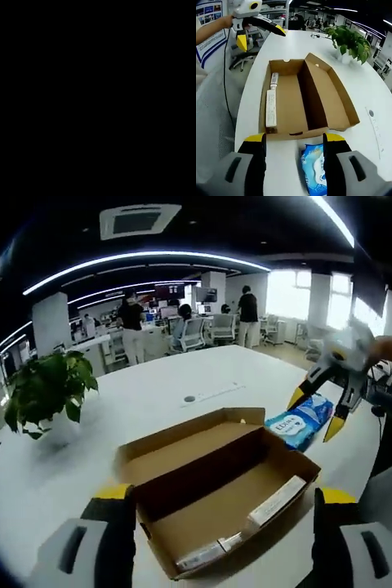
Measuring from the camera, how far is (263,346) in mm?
3963

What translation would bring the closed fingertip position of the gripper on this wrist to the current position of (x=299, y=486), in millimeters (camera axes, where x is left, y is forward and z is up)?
(-150, 101, -96)

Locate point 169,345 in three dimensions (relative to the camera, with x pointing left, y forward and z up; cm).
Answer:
(48.6, 296.1, 81.5)

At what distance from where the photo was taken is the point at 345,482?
0.794 ft

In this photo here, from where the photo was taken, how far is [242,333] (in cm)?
342.1

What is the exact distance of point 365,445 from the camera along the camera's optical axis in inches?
12.32

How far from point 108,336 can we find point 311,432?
3.447m

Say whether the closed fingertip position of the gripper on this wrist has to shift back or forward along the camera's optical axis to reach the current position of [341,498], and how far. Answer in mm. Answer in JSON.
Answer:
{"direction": "back", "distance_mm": 61}

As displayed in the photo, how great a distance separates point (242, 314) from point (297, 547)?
368.0cm

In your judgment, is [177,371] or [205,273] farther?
[205,273]

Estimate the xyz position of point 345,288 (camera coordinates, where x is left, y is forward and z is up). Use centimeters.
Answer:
(-344.8, 242.6, 275.7)

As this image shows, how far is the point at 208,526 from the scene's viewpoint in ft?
0.767

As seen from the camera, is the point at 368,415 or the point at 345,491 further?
the point at 368,415

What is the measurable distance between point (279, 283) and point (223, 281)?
2.048 meters

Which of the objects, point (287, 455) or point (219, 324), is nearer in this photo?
point (287, 455)

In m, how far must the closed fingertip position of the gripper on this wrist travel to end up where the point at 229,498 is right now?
0.219

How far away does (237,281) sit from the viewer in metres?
5.255

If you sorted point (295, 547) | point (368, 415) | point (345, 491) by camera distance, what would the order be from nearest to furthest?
point (295, 547) → point (345, 491) → point (368, 415)

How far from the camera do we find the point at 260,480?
0.305 m

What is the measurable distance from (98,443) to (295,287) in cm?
542.3

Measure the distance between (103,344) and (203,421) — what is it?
9.933 ft

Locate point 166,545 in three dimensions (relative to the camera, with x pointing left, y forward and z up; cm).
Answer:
(6.6, 20.3, -25.2)

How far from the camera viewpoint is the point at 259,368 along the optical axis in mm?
866

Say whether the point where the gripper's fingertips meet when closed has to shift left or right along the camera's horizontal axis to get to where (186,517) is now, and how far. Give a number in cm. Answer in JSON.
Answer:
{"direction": "left", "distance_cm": 4.6}

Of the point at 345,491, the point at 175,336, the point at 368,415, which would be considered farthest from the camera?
the point at 175,336

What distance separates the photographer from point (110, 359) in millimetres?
3053

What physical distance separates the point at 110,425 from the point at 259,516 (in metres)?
0.517
